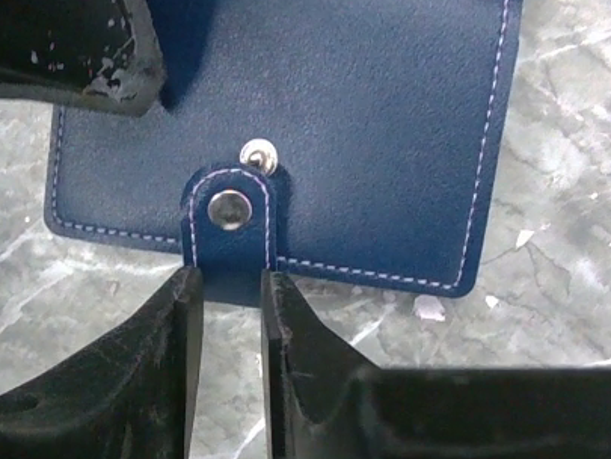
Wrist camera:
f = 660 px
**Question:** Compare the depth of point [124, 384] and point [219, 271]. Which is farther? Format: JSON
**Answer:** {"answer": "point [219, 271]"}

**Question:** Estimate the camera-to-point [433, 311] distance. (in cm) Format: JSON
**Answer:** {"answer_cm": 17.1}

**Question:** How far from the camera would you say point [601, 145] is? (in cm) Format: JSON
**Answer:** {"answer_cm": 16.0}

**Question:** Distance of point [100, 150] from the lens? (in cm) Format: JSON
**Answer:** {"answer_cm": 15.6}

